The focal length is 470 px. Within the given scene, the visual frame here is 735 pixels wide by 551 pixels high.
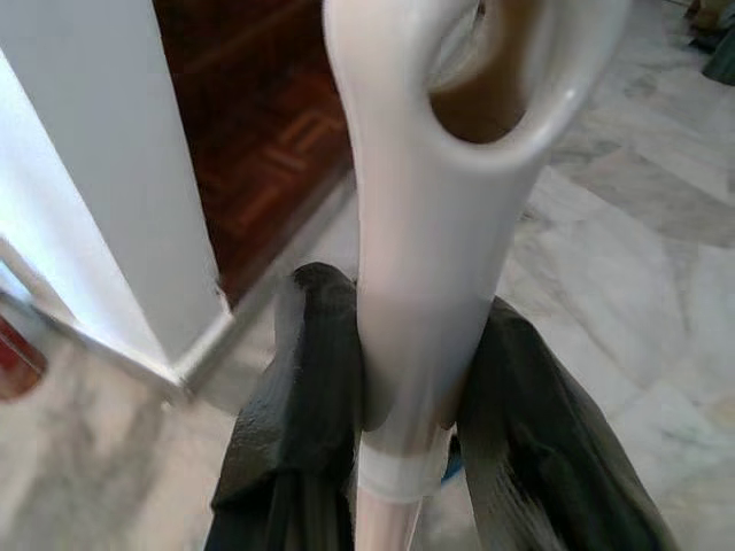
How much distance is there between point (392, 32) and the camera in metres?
0.07

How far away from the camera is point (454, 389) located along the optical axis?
8.2cm

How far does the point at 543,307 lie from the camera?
3.483 feet

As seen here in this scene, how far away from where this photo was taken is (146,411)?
837mm

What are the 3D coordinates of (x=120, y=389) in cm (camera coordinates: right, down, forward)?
(-46.2, 21.0, 85.4)

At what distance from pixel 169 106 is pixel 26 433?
0.65 m

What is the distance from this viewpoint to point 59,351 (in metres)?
0.89

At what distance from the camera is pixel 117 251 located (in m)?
0.55

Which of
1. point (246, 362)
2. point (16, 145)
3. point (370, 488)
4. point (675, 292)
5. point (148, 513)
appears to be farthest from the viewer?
point (675, 292)

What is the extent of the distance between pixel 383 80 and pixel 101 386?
3.141ft

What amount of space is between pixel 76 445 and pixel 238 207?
0.50m

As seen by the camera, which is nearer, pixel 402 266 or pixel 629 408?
pixel 402 266

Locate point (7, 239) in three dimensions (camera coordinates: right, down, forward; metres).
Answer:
(-0.534, -0.054, 0.681)

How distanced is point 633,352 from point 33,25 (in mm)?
1120

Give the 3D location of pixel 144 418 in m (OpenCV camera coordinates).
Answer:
(-0.405, 0.255, 0.829)

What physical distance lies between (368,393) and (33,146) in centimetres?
49.5

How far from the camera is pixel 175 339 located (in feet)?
2.49

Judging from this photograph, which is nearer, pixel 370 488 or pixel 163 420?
pixel 370 488

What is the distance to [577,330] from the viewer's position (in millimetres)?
1031

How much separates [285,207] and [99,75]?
19.30 inches

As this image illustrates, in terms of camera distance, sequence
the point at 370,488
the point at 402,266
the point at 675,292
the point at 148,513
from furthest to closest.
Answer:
the point at 675,292, the point at 148,513, the point at 370,488, the point at 402,266

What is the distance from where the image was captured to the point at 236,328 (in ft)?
2.92

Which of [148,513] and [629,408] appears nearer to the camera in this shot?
[148,513]
